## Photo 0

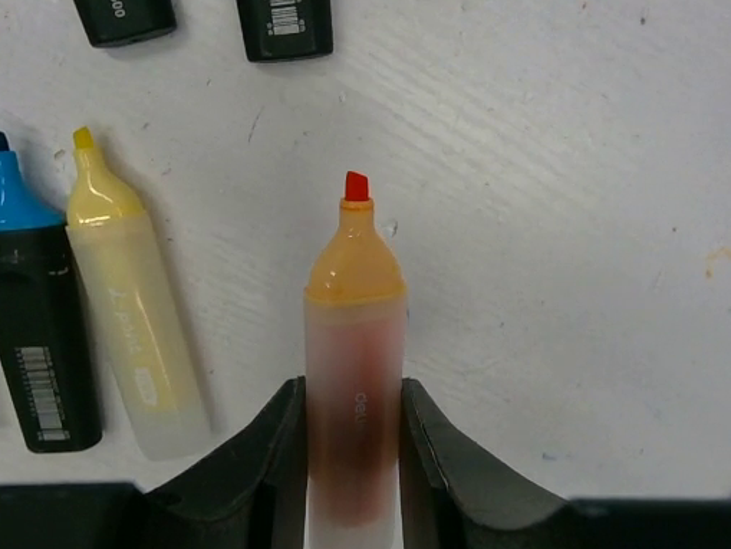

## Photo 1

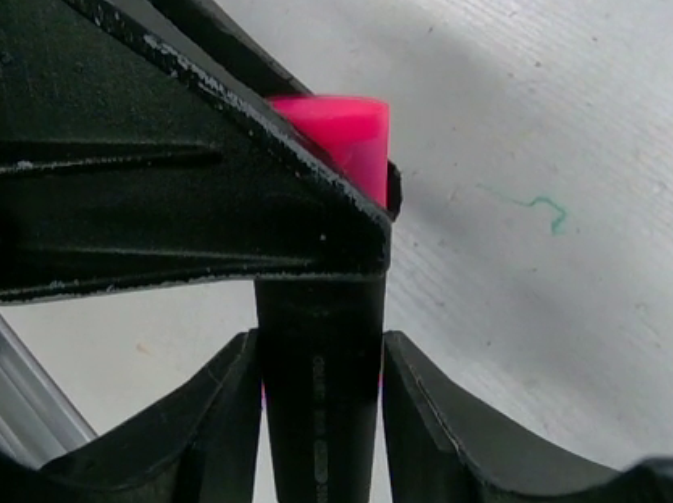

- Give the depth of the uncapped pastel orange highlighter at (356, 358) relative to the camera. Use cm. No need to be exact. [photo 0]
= 12
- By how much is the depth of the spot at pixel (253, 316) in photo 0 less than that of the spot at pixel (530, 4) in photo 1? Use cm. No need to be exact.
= 5
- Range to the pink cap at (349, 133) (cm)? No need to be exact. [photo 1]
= 11
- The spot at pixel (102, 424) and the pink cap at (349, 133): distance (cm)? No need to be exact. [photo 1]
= 27
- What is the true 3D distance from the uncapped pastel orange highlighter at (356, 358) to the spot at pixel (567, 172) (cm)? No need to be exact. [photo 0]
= 10
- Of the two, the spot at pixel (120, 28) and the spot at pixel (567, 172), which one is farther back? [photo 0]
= spot at pixel (567, 172)
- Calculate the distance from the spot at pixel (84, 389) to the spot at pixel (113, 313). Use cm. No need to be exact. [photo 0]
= 3
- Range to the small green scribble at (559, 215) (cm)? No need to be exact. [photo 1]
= 23
